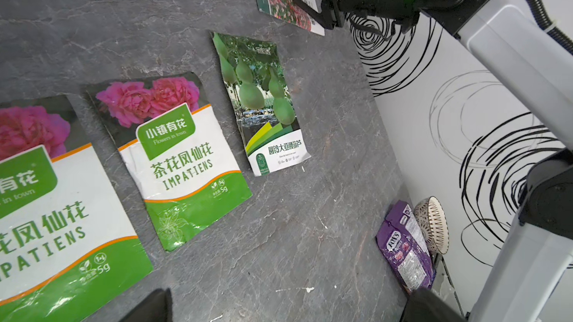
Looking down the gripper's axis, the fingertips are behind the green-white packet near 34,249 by 2.4 in.
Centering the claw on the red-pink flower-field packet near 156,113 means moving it 4.9 in left and 0.2 in up.
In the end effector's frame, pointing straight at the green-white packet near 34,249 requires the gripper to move down.
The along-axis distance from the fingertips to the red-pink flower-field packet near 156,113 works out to 6.7 in.
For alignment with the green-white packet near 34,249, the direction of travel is left.
